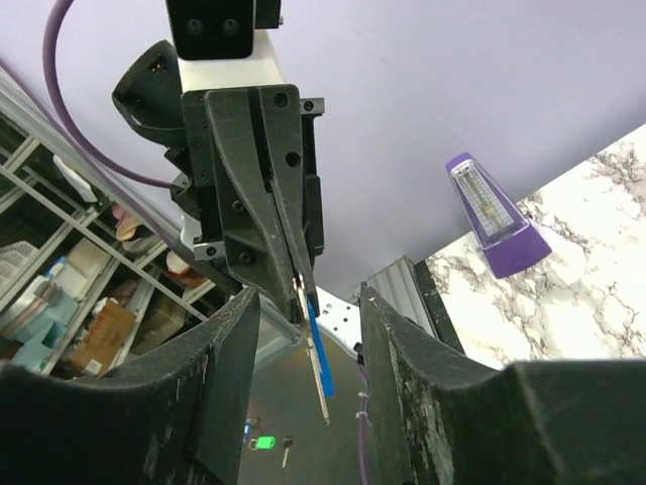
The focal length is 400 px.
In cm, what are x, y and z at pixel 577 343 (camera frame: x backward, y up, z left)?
(-50.0, -12.5, -32.2)

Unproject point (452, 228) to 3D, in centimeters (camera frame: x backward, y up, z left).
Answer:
(-80.1, 3.2, -25.7)

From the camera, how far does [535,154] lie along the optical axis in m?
0.718

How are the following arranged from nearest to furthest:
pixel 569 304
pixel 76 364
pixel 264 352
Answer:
pixel 569 304 → pixel 264 352 → pixel 76 364

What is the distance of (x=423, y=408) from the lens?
0.189 feet

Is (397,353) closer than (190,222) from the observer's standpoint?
Yes

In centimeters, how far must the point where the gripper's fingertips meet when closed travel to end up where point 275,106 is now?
10.7

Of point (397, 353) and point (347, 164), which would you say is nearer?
point (397, 353)

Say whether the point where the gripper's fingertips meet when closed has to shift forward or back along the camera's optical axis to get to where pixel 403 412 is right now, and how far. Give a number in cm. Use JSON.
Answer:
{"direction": "back", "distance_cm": 7.7}

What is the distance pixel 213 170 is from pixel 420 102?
0.527 meters

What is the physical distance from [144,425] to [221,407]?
0.132 ft

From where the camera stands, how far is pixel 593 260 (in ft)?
1.834

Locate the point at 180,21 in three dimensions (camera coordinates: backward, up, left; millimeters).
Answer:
(-192, 109, 71)

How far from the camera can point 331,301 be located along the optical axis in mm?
550

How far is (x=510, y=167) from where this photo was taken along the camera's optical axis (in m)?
0.730

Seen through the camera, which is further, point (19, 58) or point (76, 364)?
point (76, 364)

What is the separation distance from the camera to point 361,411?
0.643 meters

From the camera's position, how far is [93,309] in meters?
2.214

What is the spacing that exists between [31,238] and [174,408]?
279.8 cm

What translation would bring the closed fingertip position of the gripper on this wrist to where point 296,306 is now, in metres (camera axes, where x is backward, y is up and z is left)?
(-0.018, -0.006, 0.006)

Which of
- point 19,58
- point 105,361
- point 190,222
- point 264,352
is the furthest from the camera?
point 105,361

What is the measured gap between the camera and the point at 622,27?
1.989 ft

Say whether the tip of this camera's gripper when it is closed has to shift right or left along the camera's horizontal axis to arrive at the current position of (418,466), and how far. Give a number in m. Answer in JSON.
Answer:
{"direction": "right", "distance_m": 0.022}

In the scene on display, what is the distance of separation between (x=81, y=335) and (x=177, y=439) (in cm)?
242.7

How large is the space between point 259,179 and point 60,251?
2.624m

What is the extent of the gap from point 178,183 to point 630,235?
591mm

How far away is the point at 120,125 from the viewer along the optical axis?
2.111ft
